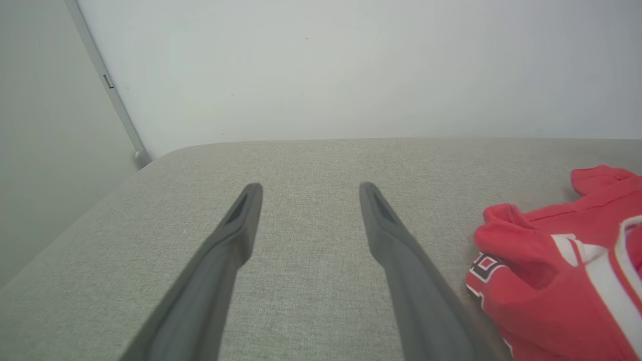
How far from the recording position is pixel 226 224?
0.265ft

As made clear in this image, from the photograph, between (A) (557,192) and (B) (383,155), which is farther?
(B) (383,155)

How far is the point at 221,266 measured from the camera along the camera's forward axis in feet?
0.22

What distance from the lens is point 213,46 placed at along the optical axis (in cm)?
58.7

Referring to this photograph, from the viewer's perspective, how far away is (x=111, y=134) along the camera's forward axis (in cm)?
66.3

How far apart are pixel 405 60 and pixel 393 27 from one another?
7.6cm

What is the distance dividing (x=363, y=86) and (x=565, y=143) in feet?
1.31

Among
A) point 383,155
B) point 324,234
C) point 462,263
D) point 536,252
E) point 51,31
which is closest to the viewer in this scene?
point 536,252

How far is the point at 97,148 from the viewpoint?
2.045 feet

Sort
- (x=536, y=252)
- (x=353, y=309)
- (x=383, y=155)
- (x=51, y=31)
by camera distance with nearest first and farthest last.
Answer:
1. (x=536, y=252)
2. (x=353, y=309)
3. (x=383, y=155)
4. (x=51, y=31)

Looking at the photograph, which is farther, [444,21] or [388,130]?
[388,130]

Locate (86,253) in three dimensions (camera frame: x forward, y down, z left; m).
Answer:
(0.261, 0.089, 0.255)

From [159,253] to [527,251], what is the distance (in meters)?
0.31

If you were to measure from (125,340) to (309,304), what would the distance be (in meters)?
0.14

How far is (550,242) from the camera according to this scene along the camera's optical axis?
0.502ft

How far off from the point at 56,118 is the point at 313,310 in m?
0.71

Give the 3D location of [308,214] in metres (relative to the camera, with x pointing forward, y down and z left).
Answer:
(0.274, 0.046, 0.010)

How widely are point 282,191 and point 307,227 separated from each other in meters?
0.08

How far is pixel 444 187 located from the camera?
0.30m

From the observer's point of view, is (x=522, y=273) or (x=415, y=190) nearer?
(x=522, y=273)

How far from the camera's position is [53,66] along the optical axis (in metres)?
0.51

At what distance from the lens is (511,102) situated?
1.890 feet

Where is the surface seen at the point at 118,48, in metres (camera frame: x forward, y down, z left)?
(0.608, -0.322, 0.510)
